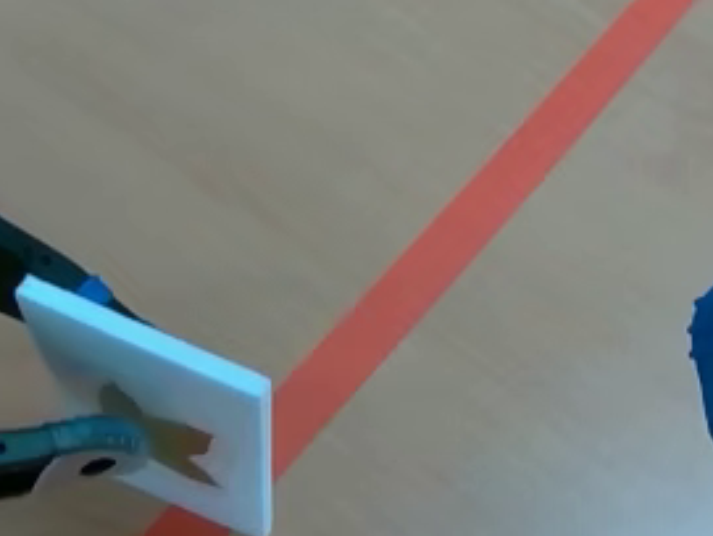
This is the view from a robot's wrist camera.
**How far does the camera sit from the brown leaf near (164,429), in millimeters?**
About 268 mm.

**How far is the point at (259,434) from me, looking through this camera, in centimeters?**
About 25.3 cm.

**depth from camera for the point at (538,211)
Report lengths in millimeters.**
About 363 mm.

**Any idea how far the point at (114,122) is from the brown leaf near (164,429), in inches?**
About 6.2 in.

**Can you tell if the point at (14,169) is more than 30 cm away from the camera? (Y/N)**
Y.

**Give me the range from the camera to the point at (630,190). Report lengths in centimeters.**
About 36.7 cm.

